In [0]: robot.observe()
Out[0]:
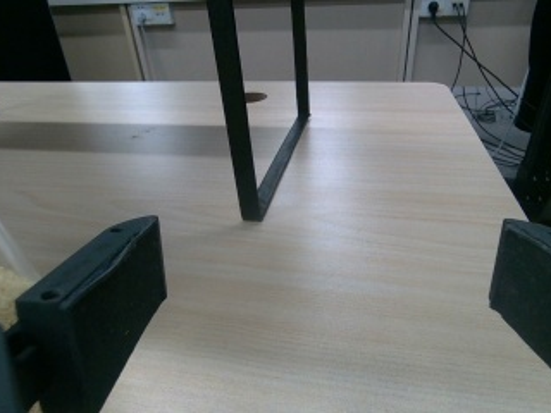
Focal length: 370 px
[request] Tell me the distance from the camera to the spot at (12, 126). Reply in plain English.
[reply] In this image, the depth of the spot at (12, 126) is roughly 21.7 inches.
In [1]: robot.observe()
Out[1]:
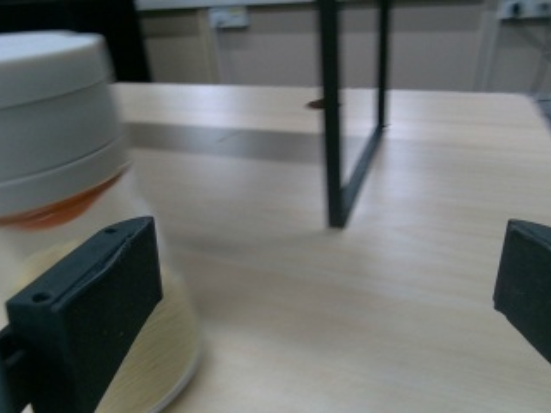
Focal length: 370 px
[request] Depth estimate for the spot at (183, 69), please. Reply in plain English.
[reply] The spot at (183, 69) has a depth from the camera of 73.4 inches.
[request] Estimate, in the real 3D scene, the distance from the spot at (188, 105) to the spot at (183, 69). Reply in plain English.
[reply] The 3D distance between the spot at (188, 105) and the spot at (183, 69) comes to 52.7 inches.
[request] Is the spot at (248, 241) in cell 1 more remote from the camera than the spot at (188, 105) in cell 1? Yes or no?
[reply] No
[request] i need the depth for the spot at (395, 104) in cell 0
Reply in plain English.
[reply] The distance from the camera to the spot at (395, 104) in cell 0 comes out to 22.2 inches.
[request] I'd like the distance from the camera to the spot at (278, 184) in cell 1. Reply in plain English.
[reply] The z-distance from the camera to the spot at (278, 184) in cell 1 is 15.7 inches.
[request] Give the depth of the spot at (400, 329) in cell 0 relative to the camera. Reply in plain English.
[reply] Seen from the camera, the spot at (400, 329) in cell 0 lies at a depth of 8.2 inches.
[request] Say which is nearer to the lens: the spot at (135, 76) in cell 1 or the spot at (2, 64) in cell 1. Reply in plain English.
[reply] Weighing the spot at (135, 76) in cell 1 against the spot at (2, 64) in cell 1 for camera distance, the nearer is the spot at (2, 64) in cell 1.
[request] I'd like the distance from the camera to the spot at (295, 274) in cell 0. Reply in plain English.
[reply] Looking through the camera, the spot at (295, 274) in cell 0 is about 10.0 inches away.
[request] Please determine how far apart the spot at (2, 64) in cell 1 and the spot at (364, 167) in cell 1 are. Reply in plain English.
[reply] In the real scene, the spot at (2, 64) in cell 1 and the spot at (364, 167) in cell 1 are separated by 13.8 inches, point to point.
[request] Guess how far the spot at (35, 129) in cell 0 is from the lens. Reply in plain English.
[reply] The spot at (35, 129) in cell 0 sits 20.9 inches from the camera.
